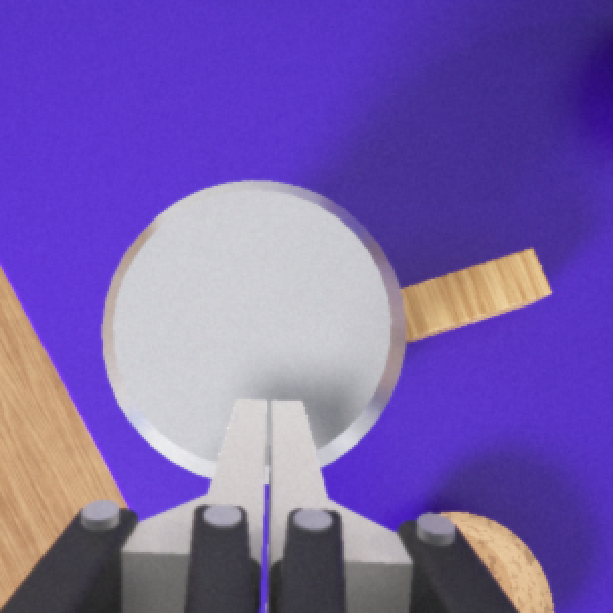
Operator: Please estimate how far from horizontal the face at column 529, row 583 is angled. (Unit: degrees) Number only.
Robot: 70
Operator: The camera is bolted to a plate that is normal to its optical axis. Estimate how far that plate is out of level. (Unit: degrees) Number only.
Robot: 9
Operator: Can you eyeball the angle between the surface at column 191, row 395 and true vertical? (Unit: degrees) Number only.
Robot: 90
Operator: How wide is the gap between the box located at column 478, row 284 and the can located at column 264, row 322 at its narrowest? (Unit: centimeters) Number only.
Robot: 0.8
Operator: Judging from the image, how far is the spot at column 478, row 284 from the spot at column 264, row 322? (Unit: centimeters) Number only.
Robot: 11.5
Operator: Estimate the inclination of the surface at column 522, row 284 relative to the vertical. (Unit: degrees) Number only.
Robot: 90
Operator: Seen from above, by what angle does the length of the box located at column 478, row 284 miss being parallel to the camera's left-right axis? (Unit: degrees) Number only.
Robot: 18
